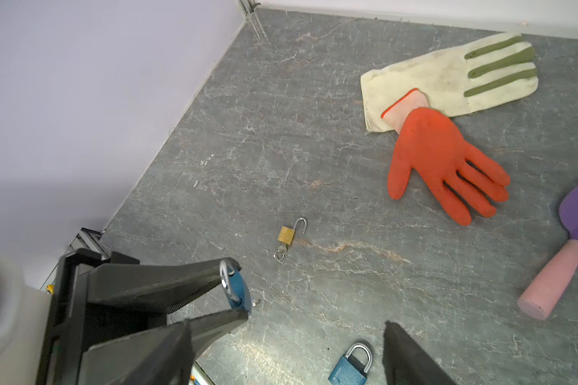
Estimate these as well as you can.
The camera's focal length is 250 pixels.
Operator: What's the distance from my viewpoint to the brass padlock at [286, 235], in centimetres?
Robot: Roughly 42.3 cm from the viewpoint.
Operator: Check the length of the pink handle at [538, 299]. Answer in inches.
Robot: It's 4.1 in long.
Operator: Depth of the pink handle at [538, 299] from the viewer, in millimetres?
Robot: Close to 267 mm.
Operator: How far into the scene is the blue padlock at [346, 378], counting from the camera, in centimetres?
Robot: 32.2 cm, roughly.
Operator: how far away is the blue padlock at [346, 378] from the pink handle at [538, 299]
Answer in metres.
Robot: Best guess: 0.230 m.
